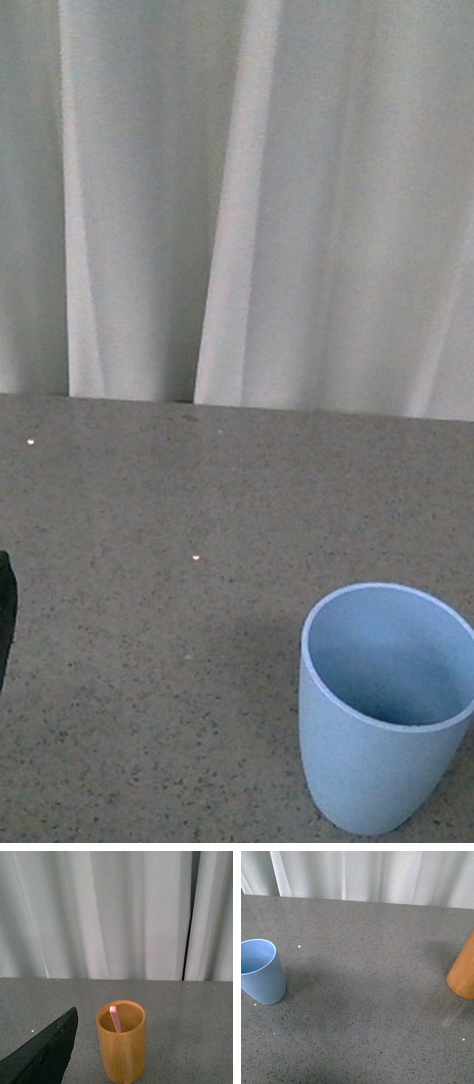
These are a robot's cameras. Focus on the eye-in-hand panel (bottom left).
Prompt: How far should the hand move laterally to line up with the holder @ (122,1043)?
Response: 3.2 centimeters left.

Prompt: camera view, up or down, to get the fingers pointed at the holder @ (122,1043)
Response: Down.

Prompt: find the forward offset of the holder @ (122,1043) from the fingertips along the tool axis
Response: ~12.1 centimeters.

